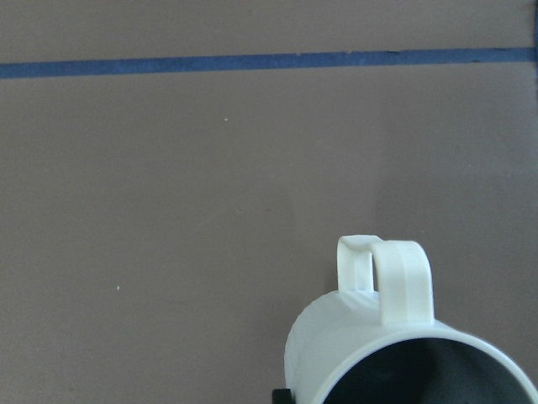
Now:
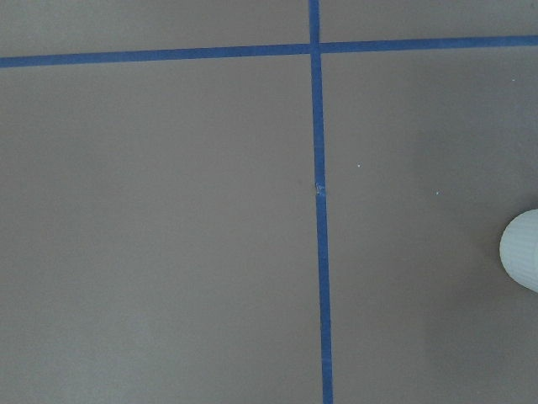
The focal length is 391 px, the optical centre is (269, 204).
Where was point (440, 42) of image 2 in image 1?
[116, 64]
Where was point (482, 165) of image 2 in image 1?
[183, 244]
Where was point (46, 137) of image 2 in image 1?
out of view
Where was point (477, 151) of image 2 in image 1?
[175, 224]
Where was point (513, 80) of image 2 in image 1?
[224, 119]
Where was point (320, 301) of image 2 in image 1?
out of view
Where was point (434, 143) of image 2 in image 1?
[110, 213]
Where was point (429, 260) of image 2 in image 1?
[109, 389]
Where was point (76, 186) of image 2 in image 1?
out of view
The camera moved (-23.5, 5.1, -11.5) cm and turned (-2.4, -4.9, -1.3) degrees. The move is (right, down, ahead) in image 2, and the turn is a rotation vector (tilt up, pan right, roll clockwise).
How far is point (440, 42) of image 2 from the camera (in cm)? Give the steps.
Match in image 1: (116, 64)
Lens distortion: small
Corrected for the turn = (116, 64) rotated by (2.4, 4.9, 1.3) degrees = (155, 47)
Disparity in x = 155 - 440 = -285 px
Pixels from centre = 155 - 269 = -114 px
Depth = (focal length * move right - pixels from centre * move ahead) / disparity = (391 * (-23.5) - (-114) * (-11.5)) / (-285) = (-9188.5 - 1311) / (-285) = -10499.5 / (-285) = 36.8 cm
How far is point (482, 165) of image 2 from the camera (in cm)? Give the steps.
Match in image 1: (183, 244)
Lens distortion: small
Corrected for the turn = (183, 244) rotated by (2.4, 4.9, 1.3) degrees = (217, 225)
Disparity in x = 217 - 482 = -265 px
Pixels from centre = 217 - 269 = -52 px
Depth = (focal length * move right - pixels from centre * move ahead) / disparity = (391 * (-23.5) - (-52) * (-11.5)) / (-265) = (-9188.5 - 598) / (-265) = -9786.5 / (-265) = 36.9 cm
